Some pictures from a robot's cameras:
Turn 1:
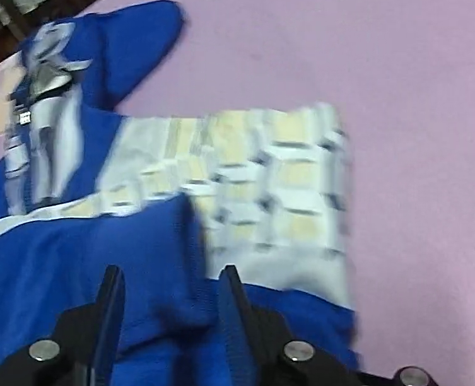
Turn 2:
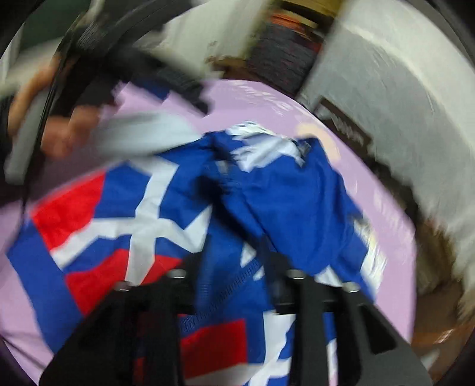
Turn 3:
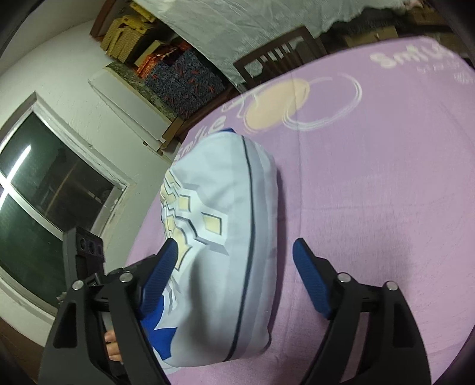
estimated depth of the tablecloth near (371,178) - 5.3 inches
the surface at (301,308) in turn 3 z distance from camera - 4.5 inches
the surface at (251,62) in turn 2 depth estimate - 50.1 inches
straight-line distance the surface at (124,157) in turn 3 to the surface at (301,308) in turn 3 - 52.7 inches
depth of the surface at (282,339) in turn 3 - 4.2 inches
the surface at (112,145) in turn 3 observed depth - 40.9 inches
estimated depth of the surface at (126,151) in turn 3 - 43.8 inches
